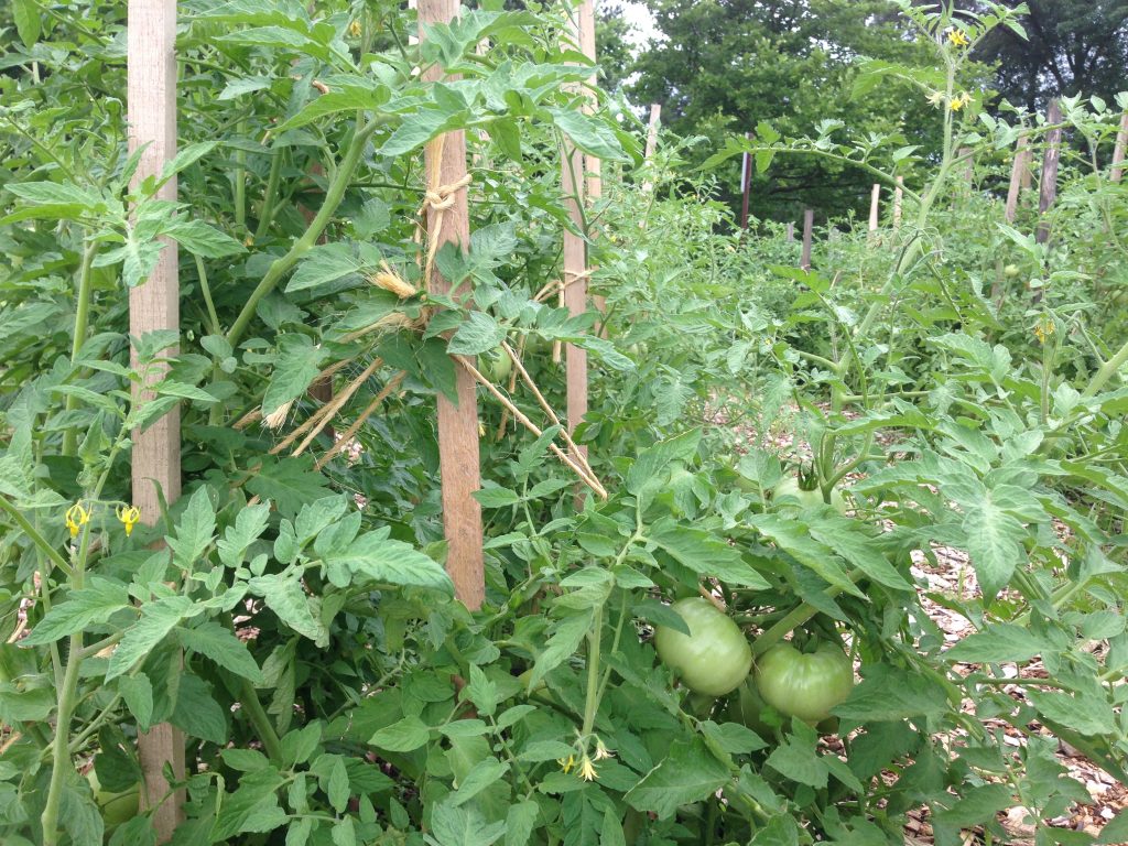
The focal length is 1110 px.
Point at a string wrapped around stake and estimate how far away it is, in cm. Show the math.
Pixel: (534, 429)
Edge pixels: (453, 356), (606, 496)
Apparent size = √((606 − 453)² + (496 − 356)²) = 207 px
Real size ≈ 20.3 cm
Depth = focal length × real size ÷ apparent size = 1110 × 20.3 ÷ 207 = 108.9 cm
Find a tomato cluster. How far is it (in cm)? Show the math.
Pixel: (769, 675)
Edge pixels: (654, 632), (844, 698)
Apparent size = √((844 − 654)² + (698 − 632)²) = 201 px
Real size ≈ 17.6 cm
Depth = focal length × real size ÷ apparent size = 1110 × 17.6 ÷ 201 = 97.2 cm
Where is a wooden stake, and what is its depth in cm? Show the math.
Pixel: (574, 261)
Edge pixels: (577, 10), (584, 457)
Apparent size = √((584 − 577)² + (457 − 10)²) = 447 px
Real size ≈ 53.8 cm
Depth = focal length × real size ÷ apparent size = 1110 × 53.8 ÷ 447 = 133.6 cm
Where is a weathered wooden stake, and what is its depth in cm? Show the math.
Pixel: (1049, 172)
Edge pixels: (1041, 242), (1055, 100)
Apparent size = √((1055 − 1041)² + (242 − 100)²) = 143 px
Real size ≈ 47.9 cm
Depth = focal length × real size ÷ apparent size = 1110 × 47.9 ÷ 143 = 371.8 cm
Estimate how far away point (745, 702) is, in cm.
103.1
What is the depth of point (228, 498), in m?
0.973
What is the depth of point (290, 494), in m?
0.958
